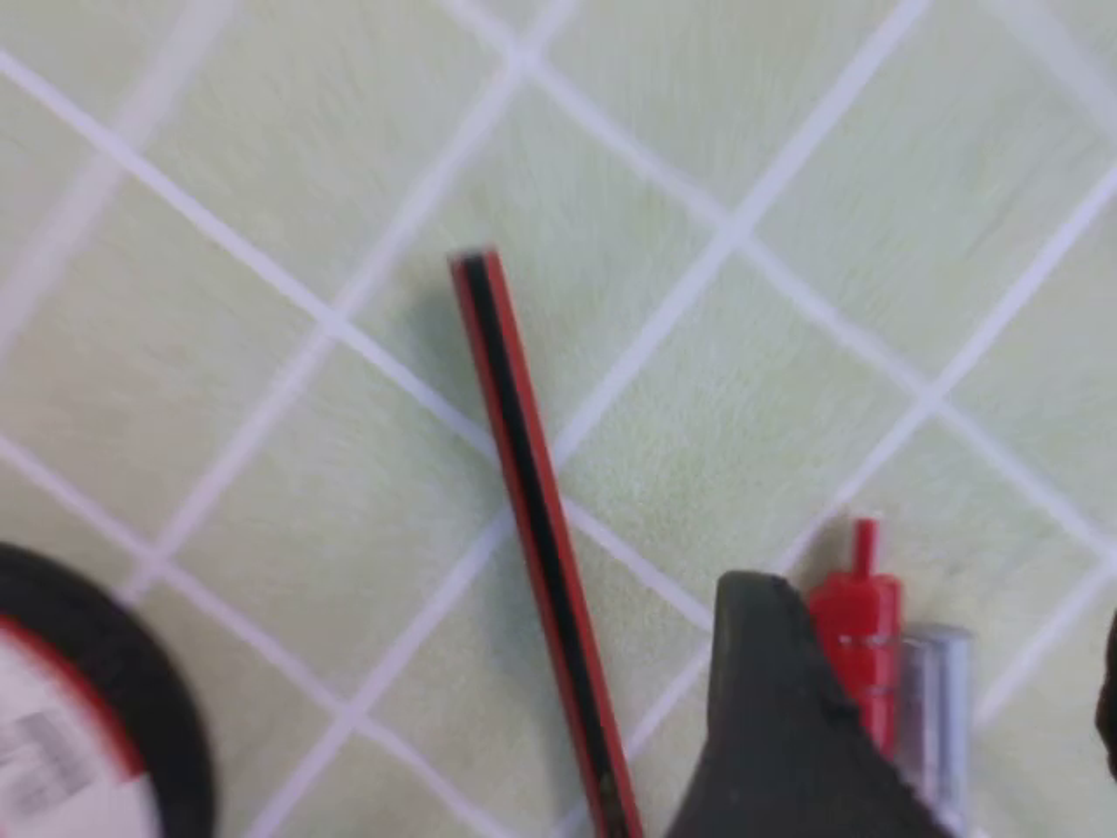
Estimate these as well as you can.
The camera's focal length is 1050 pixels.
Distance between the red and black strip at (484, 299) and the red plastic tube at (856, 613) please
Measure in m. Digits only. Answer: 0.07
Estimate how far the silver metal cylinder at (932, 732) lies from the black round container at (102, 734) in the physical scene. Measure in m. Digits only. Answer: 0.12
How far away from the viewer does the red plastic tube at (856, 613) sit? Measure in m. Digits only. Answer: 0.16
